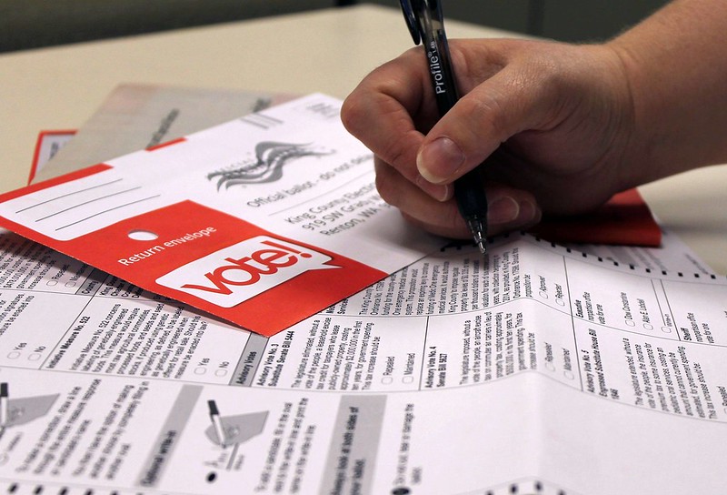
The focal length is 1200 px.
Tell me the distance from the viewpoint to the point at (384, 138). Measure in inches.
16.4 inches.
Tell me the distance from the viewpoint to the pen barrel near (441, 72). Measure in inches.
16.5 inches.
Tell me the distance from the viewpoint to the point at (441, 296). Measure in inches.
15.1 inches.
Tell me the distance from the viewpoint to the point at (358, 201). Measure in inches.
17.9 inches.
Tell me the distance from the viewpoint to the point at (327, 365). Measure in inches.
13.7 inches.
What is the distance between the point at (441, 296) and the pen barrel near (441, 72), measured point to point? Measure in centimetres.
8.5 centimetres.
